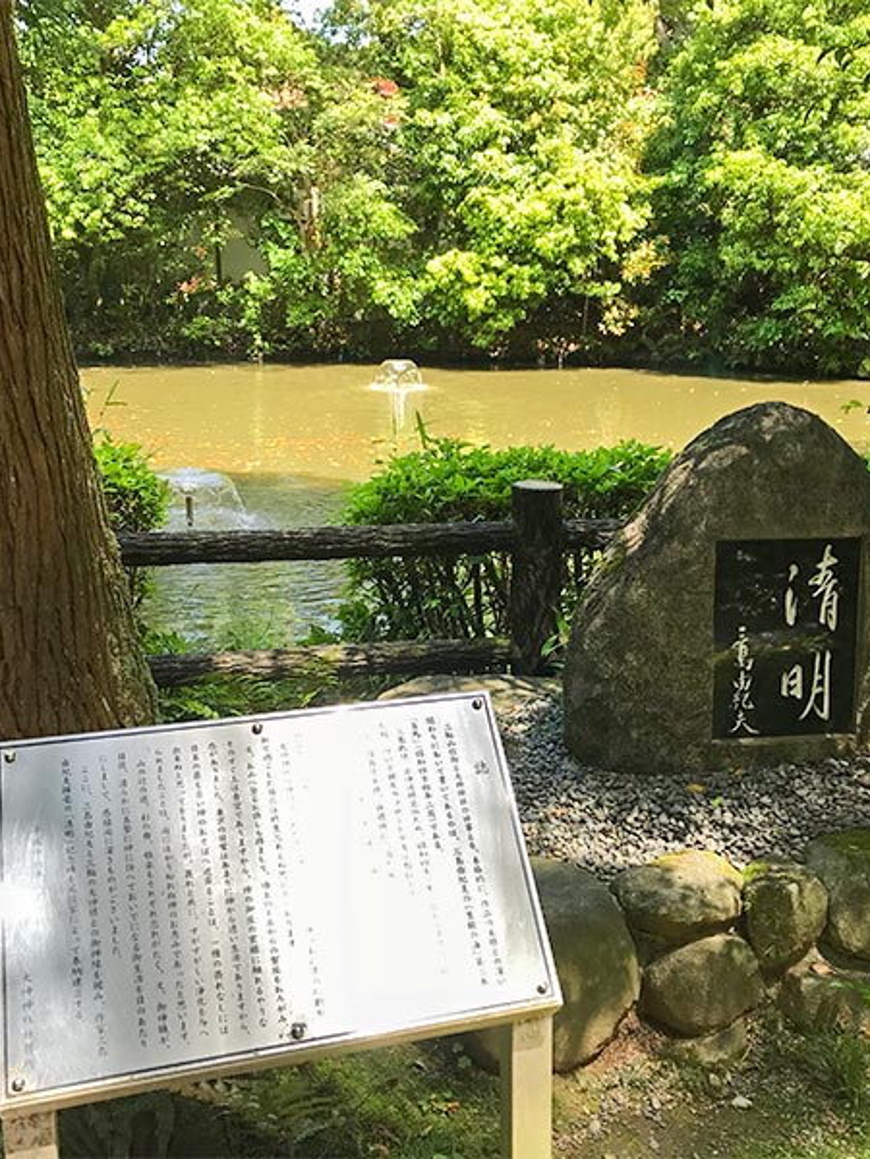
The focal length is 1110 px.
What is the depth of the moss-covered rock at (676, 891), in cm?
260.7
